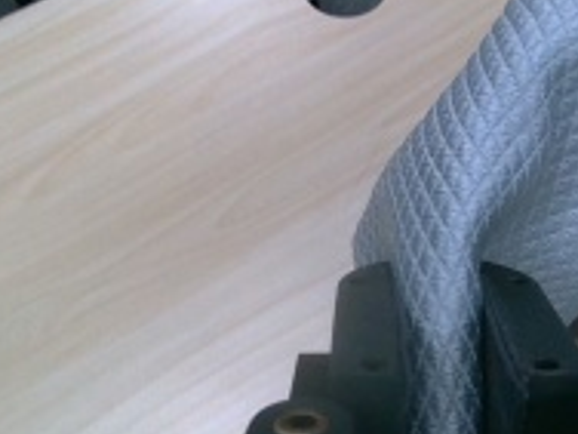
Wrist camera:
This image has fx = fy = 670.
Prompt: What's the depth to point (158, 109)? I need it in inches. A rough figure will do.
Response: 15 inches

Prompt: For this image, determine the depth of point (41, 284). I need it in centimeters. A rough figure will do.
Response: 33 centimeters

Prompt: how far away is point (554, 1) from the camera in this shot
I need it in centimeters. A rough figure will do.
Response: 10 centimeters

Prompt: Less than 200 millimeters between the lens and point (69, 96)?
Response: no

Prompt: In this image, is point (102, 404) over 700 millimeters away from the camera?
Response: no

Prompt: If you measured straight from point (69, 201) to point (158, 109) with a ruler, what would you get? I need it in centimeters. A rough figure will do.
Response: 7 centimeters

